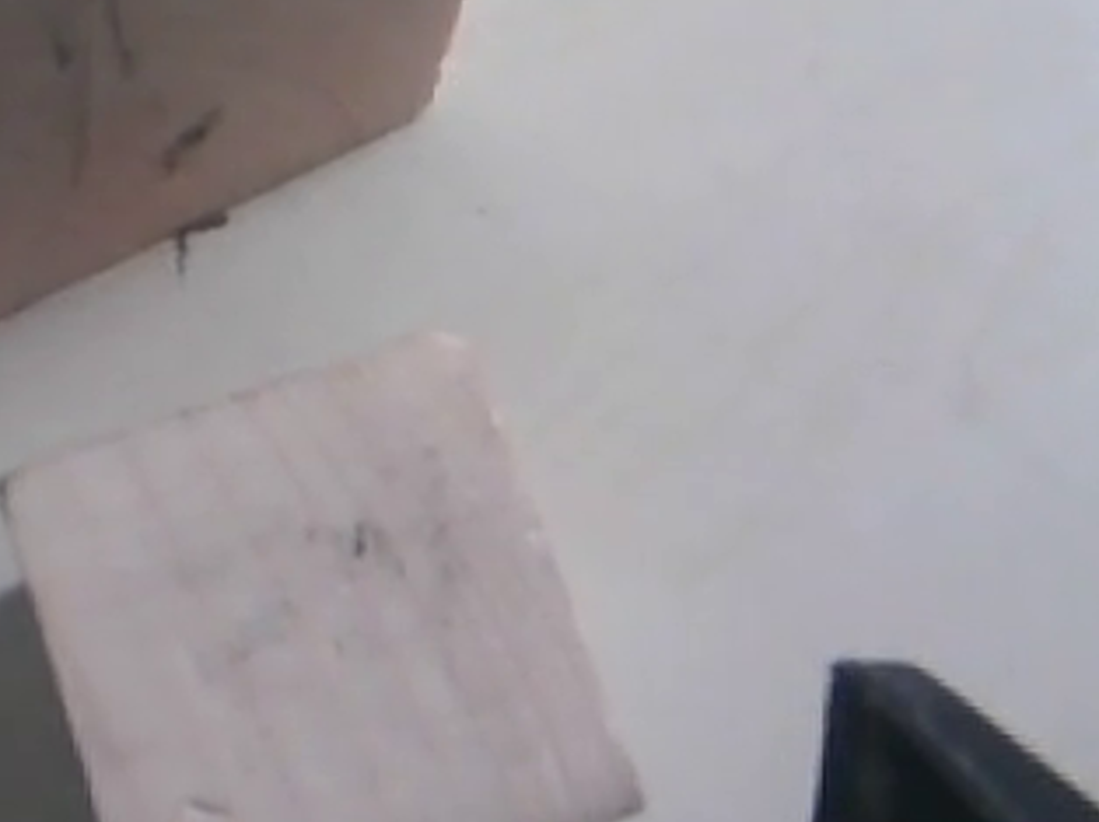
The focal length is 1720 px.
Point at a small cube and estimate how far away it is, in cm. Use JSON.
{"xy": [327, 676], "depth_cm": 12.7}
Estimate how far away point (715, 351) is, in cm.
18.2
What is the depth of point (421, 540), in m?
0.130
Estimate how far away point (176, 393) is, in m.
0.174
